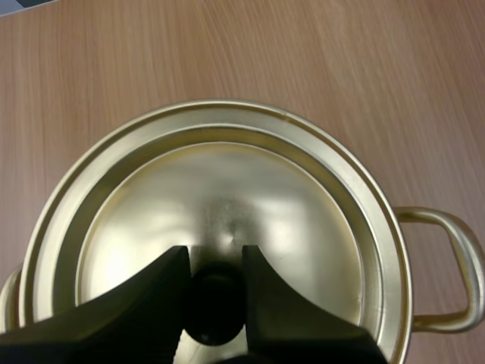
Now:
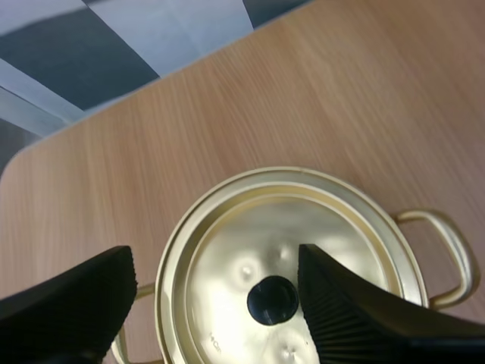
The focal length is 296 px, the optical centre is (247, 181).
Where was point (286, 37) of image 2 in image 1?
out of view
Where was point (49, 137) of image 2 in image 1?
out of view
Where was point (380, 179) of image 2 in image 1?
[374, 159]
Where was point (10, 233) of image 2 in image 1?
out of view
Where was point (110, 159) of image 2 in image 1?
[48, 74]
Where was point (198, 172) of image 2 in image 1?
hidden
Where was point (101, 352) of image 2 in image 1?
on the gripper
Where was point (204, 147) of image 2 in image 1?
[171, 81]
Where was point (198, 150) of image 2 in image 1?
[164, 84]
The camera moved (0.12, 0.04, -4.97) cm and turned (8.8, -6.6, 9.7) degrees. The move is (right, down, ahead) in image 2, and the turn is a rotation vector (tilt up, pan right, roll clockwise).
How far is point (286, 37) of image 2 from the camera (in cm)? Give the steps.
Match in image 1: out of view, so can't triangulate
Depth by eye: about 32.8 cm
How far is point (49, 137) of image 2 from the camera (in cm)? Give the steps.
Match in image 1: out of view, so can't triangulate
Depth by eye: about 40.1 cm
